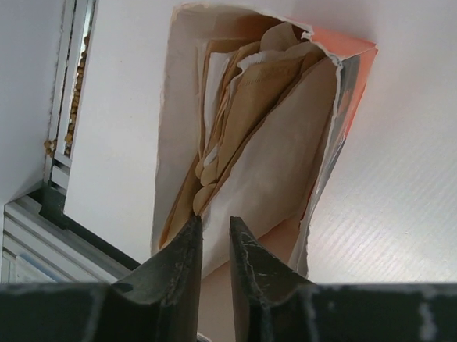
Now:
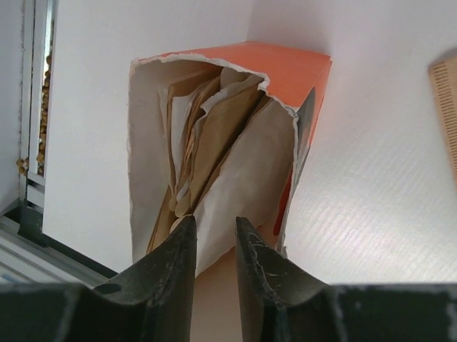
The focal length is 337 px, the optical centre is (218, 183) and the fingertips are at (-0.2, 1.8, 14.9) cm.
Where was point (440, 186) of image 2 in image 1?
out of view
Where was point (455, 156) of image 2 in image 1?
out of view
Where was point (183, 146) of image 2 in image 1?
[216, 105]
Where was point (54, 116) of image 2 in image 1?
[86, 97]
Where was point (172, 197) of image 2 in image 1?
[199, 162]
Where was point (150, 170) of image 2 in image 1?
[180, 129]
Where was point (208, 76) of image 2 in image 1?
[248, 41]
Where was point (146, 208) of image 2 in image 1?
[173, 169]
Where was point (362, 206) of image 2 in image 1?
[397, 205]
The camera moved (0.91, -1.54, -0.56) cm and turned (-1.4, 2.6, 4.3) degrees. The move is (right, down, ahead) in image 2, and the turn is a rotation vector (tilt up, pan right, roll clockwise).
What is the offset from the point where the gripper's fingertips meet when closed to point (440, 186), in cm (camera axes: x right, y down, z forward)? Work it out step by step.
In image 1: out of view, so can't triangulate
Depth ≈ 21.4 cm
Right of the camera = (x − centre x) × depth / focal length = (440 − 218) × 21.4 / 337 = 14.1 cm
Down from the camera = (y − centre y) × depth / focal length = (186 − 183) × 21.4 / 337 = 0.2 cm
From the fingertips = (right, down, depth) − fingertips = (14.1, 0.2, 21.4) − (-0.2, 1.8, 14.9) = (14.3, -1.6, 6.5) cm
Between the fingers? no
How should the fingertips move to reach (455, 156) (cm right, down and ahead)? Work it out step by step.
In image 1: out of view, so can't triangulate
Depth ≈ 20.3 cm
Right of the camera = (x − centre x) × depth / focal length = (455 − 218) × 20.3 / 337 = 14.3 cm
Down from the camera = (y − centre y) × depth / focal length = (156 − 183) × 20.3 / 337 = -1.6 cm
From the fingertips = (right, down, depth) − fingertips = (14.3, -1.6, 20.3) − (-0.2, 1.8, 14.9) = (14.5, -3.4, 5.4) cm
Between the fingers? no
